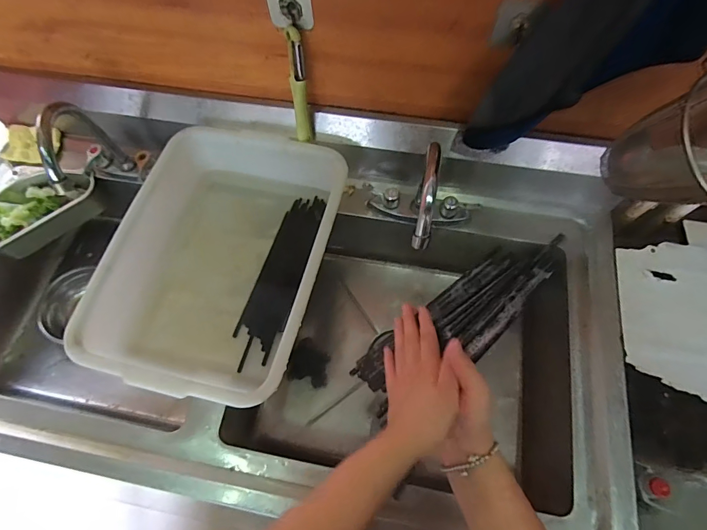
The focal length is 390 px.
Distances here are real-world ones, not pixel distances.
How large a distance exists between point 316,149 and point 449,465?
1.586 feet

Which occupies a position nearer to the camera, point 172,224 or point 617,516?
point 617,516

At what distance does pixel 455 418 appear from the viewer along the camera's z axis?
0.357m

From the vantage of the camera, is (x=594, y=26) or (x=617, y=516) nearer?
(x=594, y=26)

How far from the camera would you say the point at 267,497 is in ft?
1.735

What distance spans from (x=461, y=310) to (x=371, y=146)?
1.166 feet

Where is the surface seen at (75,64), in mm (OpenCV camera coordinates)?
(-452, -327, 632)

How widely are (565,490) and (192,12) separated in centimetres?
82.8

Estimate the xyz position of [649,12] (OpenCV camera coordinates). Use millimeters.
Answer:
(291, -249, 382)

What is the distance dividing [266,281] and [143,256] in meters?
0.187

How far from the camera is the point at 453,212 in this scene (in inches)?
25.80

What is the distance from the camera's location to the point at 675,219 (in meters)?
0.662

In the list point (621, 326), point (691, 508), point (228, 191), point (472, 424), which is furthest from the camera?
point (691, 508)

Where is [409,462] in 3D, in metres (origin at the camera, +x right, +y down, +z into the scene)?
(0.050, 0.177, 0.346)

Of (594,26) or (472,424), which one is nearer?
(472,424)

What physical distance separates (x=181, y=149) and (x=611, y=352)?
734 mm

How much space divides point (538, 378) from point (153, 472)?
1.993ft

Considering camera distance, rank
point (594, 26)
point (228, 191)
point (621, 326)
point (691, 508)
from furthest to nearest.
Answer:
1. point (691, 508)
2. point (228, 191)
3. point (621, 326)
4. point (594, 26)

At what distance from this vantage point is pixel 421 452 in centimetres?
34.8

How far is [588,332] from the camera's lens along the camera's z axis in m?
0.587

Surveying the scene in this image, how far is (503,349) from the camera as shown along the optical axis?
74.3 centimetres

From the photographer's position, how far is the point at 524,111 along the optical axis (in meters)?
0.483

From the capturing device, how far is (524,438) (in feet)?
2.215
